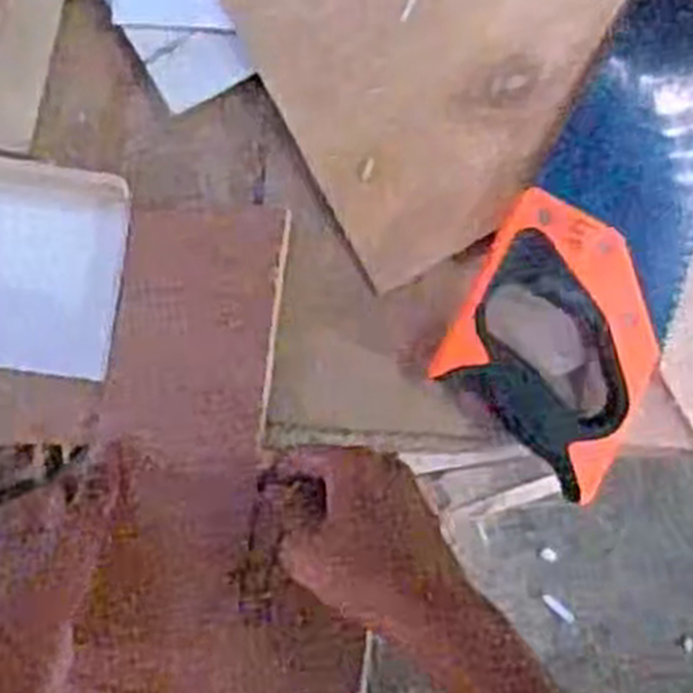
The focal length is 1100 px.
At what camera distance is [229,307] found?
63.5 centimetres

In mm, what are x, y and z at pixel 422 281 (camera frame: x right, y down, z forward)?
(43, -38, 636)

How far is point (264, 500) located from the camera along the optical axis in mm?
611

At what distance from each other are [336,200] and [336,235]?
0.02 metres

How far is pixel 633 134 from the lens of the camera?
2.083 feet

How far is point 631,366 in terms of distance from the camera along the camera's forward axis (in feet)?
2.09

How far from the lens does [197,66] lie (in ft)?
2.08

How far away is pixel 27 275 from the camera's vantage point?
24.30 inches

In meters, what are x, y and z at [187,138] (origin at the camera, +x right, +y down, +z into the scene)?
(-0.093, -0.122, 0.639)

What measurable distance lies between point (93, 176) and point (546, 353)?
28.6cm

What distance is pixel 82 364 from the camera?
2.036 feet

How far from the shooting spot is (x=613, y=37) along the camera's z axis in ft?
2.08

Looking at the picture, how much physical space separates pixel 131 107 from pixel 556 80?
0.814 ft

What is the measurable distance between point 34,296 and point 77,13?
0.17 metres

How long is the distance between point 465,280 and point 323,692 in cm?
23.7

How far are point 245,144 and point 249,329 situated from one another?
0.357ft

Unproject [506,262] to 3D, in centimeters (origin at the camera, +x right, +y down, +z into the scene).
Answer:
(9.1, -4.8, 63.1)

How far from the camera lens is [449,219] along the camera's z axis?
0.64 m
